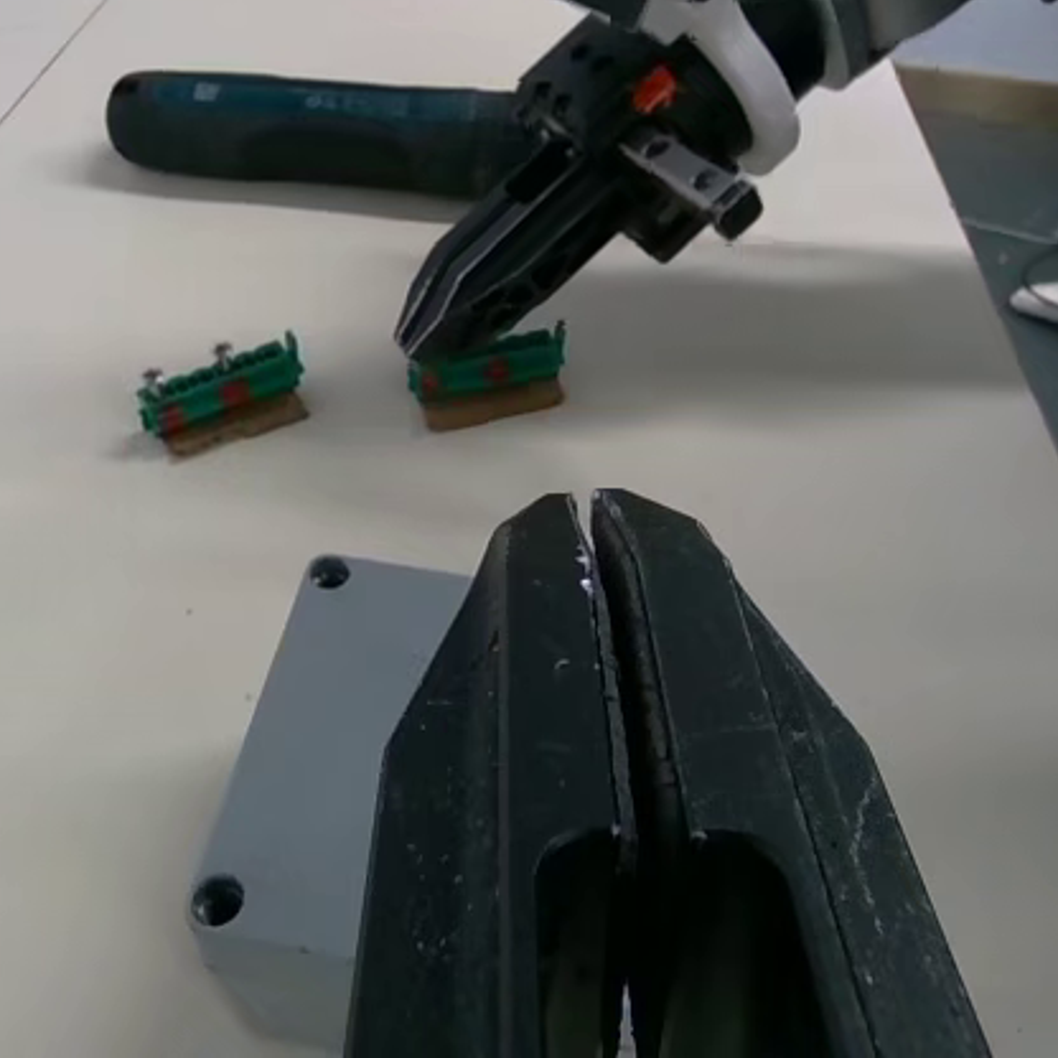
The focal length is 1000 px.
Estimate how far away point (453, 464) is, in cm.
28.7
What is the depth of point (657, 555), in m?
0.078
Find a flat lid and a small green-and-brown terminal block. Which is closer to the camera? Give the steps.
Flat lid: pixel (321, 738), depth ≈ 16.6 cm
Small green-and-brown terminal block: pixel (494, 372), depth ≈ 29.5 cm
Depths: 16.6 < 29.5
Closer: flat lid
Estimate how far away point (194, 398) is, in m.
0.281
